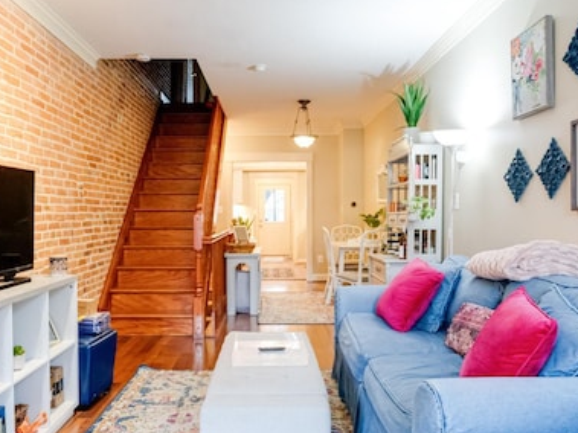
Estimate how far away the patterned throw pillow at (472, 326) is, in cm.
242.4
